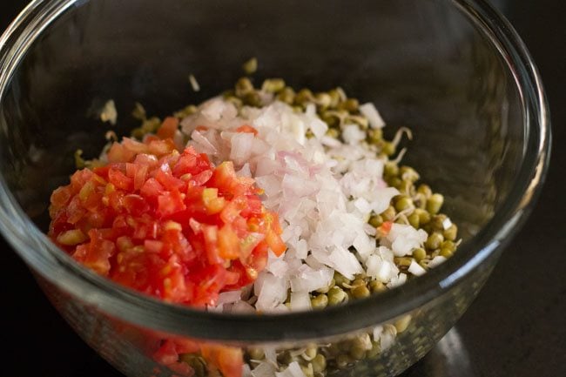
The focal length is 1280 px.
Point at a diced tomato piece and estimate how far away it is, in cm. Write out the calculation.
Pixel: (228, 243)
Edges: (225, 225), (231, 259)
Span in pixels = √((231 - 225)² + (259 - 225)²) = 35 px
True span ≈ 1.1 cm
Distance from the camera = focal length × true span / span in pixels = 1280 × 1.1 / 35 = 40.2 cm
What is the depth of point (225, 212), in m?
0.404
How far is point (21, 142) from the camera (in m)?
0.455
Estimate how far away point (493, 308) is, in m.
0.467
